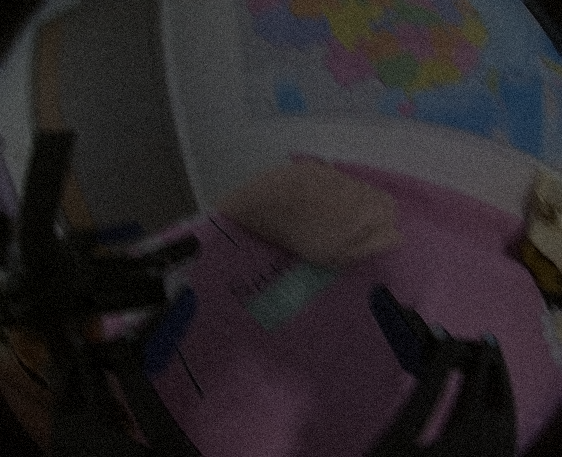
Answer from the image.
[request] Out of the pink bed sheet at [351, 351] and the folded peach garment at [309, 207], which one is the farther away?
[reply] the folded peach garment
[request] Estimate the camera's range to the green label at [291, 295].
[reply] 22.5 cm
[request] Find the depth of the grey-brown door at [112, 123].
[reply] 80.9 cm
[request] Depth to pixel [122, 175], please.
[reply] 95.8 cm
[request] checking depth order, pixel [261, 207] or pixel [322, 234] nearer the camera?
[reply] pixel [322, 234]
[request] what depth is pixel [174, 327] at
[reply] 7.8 cm
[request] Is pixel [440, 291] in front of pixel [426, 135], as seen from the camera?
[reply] yes
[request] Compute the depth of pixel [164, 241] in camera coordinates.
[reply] 34.2 cm
